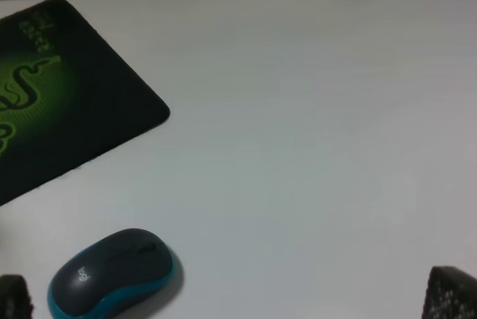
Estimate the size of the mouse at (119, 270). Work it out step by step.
Physical size: about 9.7 cm
Edge pixels: (51, 312), (164, 244)
Size in the image = sqrt((164 - 51)^2 + (312 - 244)^2) = 132 px
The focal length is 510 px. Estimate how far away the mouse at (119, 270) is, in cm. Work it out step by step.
Distance = focal length * physical size / size in the image = 510 * 9.7 / 132 = 37.5 cm
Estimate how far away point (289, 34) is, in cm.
58.6
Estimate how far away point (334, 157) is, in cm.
47.0
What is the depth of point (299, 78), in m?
0.540
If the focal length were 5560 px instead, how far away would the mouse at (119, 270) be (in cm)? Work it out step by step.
Distance = focal length * physical size / size in the image = 5560 * 9.7 / 132 = 408.6 cm
